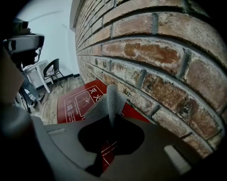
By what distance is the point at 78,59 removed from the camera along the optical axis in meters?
0.86

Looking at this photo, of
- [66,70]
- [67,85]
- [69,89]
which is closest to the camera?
[69,89]

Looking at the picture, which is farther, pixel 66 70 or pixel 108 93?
pixel 66 70

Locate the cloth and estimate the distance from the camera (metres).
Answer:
(120,101), 0.108 metres

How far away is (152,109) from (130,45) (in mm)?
156

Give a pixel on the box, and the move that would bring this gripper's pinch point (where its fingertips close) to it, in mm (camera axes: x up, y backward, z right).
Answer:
(76, 102), offset (10, -33, -105)

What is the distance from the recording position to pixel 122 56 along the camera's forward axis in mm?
128

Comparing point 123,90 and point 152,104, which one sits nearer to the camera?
point 152,104

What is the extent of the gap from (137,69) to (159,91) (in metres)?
0.07

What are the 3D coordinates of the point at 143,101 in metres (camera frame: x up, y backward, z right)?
(-0.033, -0.122, 0.077)

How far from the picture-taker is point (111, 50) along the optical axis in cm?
14.9

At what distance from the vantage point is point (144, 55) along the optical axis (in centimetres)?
8.4

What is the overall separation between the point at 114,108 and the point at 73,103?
0.13 m

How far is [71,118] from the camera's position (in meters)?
0.10

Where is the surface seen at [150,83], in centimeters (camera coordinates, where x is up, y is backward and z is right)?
(1.1, -9.6, 7.6)

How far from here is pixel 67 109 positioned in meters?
0.12

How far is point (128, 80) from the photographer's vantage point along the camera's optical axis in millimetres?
140

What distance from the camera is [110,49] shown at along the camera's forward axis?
0.15m

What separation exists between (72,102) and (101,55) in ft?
0.68
